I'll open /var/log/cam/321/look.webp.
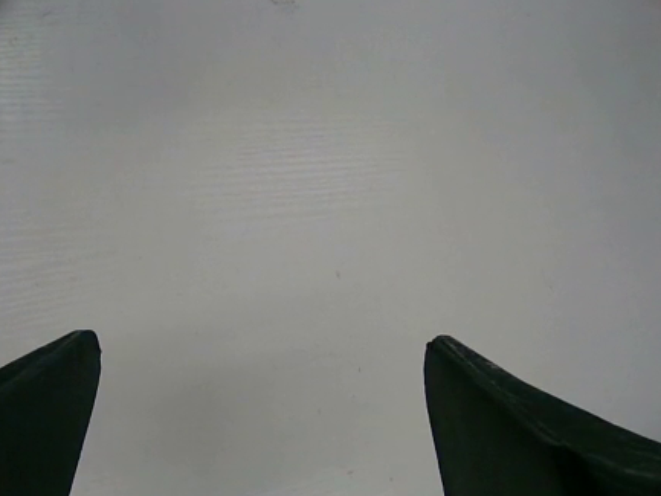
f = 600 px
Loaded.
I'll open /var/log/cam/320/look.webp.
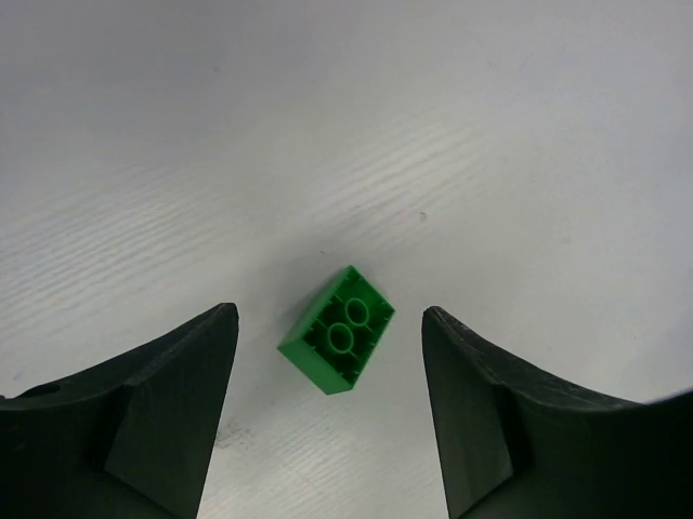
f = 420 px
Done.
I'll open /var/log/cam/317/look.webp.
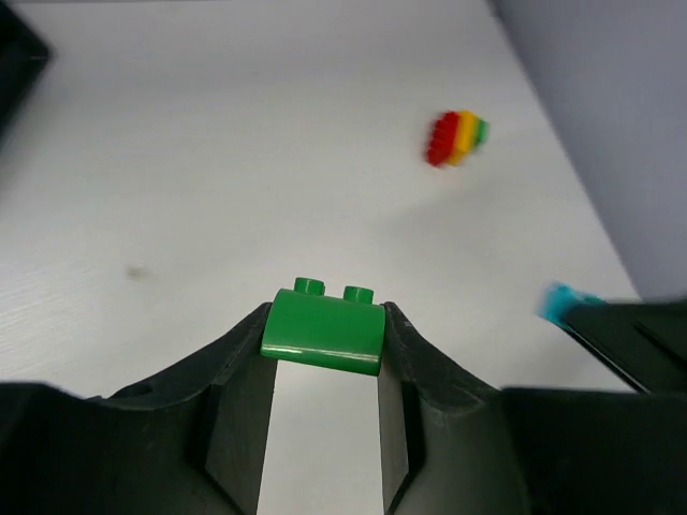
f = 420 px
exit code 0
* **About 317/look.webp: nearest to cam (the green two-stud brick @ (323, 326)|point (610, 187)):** The green two-stud brick @ (323, 326).
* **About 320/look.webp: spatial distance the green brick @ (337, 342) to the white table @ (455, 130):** 11.8 cm.
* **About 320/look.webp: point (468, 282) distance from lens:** 21.4 cm.
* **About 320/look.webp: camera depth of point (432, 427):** 21.5 cm.
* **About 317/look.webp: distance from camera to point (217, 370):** 8.6 cm.
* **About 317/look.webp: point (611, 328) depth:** 22.7 cm.
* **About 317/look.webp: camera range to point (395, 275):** 44.4 cm.
